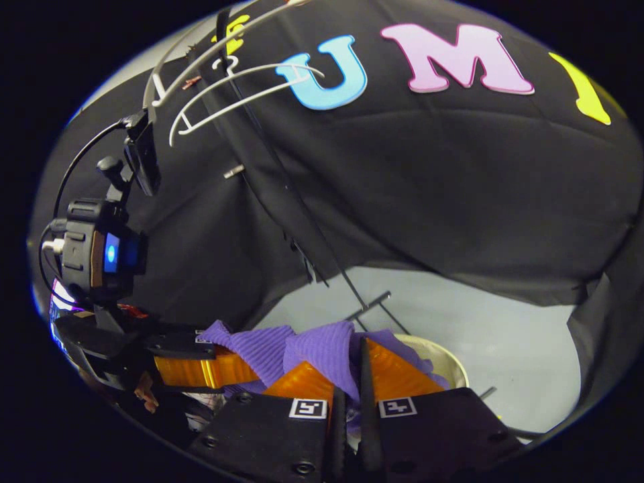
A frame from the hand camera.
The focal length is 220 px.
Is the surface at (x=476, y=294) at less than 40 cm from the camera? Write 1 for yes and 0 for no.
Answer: 0
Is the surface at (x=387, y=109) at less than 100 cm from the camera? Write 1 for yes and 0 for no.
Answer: 1
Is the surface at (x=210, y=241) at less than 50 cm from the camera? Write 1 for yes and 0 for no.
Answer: 0
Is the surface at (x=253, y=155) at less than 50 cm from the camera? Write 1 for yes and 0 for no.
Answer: 0
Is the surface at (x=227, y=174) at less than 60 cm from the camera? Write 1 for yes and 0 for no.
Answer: 0
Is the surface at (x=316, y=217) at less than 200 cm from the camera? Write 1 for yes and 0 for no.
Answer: 1
